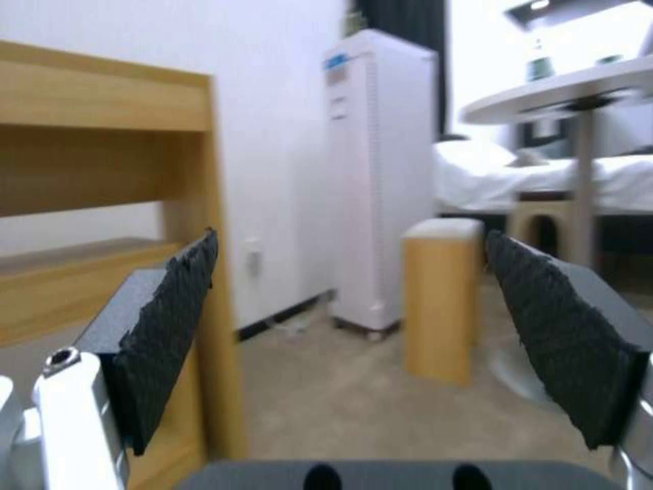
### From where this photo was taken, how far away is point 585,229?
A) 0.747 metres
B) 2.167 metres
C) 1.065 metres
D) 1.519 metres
C)

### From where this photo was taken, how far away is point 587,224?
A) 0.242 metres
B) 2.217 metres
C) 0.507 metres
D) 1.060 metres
D)

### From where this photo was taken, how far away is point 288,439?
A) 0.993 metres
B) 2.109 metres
A)

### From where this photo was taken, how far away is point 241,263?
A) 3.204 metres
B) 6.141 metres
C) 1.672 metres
C)

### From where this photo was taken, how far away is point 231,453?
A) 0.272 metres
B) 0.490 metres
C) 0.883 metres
C)

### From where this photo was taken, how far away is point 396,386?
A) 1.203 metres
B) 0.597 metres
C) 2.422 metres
A)

